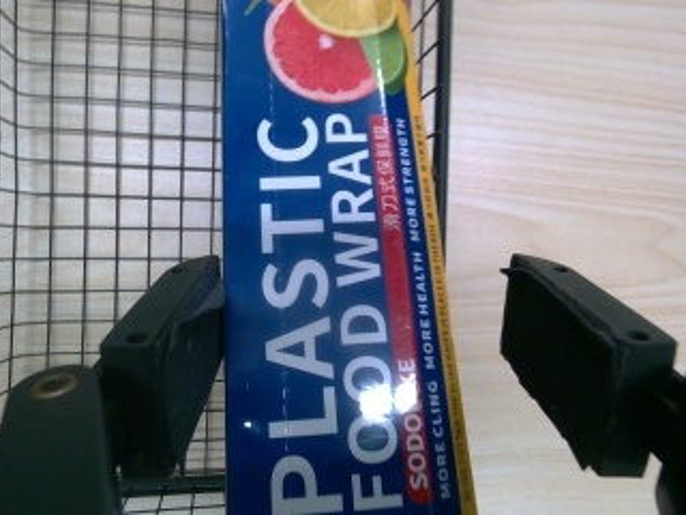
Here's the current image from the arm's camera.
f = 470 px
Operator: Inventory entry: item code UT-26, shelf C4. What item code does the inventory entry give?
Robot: The item code is UT-26.
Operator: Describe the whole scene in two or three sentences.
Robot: A long, shiny blue box labelled "Plastic Food Wrap" with citrus fruit pictured on it runs down the middle of the view. A black wire basket is visible to its left, and a pale wood-grain surface is on the right. Black gripper jaws reach in from both sides near the bottom.
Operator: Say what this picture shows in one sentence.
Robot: A blue box of plastic food wrap sits between two black gripper jaws, with a black wire basket beneath it.
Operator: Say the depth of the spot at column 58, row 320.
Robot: Its depth is about 184 mm.
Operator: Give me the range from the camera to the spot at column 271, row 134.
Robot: 107 mm.
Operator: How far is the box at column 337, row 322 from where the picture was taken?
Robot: Maybe 98 mm.
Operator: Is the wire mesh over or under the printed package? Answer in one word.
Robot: Under
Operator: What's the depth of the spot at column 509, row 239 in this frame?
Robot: It's 227 mm away.
